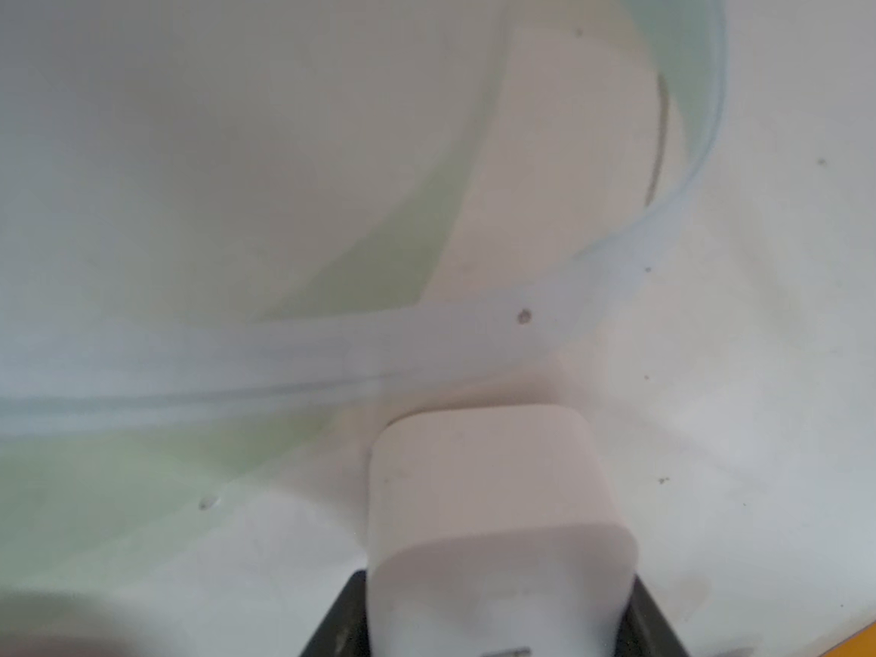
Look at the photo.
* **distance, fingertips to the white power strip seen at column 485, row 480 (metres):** 0.034
